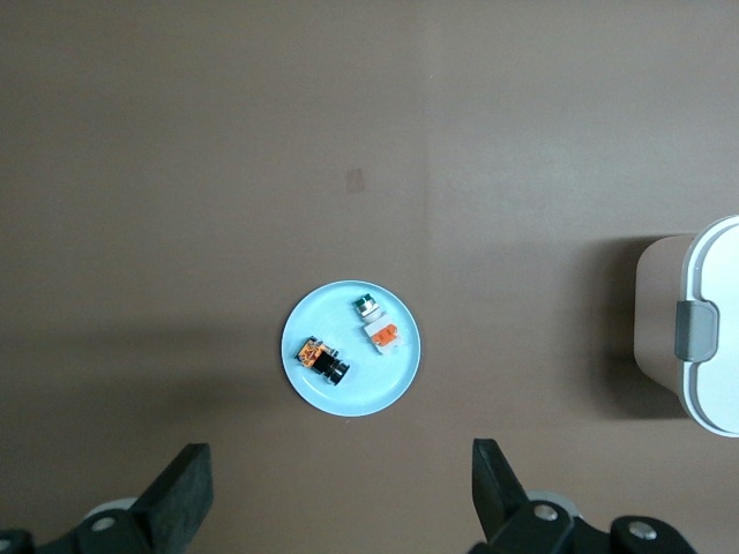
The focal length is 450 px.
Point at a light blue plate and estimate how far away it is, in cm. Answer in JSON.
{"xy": [378, 377], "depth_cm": 61.2}
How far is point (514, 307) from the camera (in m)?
0.609
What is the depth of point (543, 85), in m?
0.582
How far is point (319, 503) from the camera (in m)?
0.629
